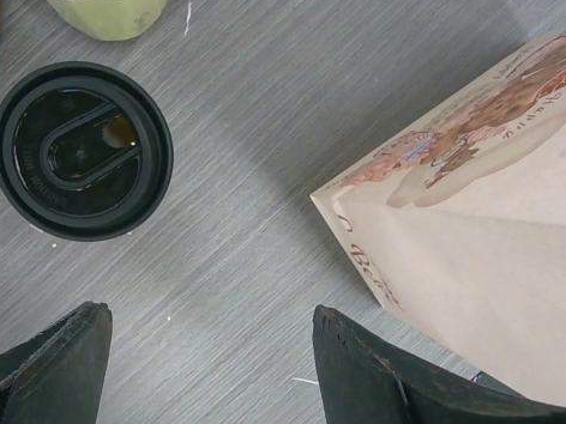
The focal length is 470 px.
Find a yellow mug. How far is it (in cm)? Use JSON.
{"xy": [112, 1], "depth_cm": 22.8}
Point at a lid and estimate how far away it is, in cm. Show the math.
Location: (82, 150)
Edge pixels: (82, 62), (82, 240)
Span in the image = 240 - 62 = 178 px
True span ≈ 8.6 cm
Depth = focal length * true span / span in the image = 470 * 8.6 / 178 = 22.7 cm
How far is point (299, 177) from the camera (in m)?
0.360
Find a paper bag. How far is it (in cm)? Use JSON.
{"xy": [468, 222], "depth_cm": 17.1}
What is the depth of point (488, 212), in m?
0.158
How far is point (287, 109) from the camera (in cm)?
35.0
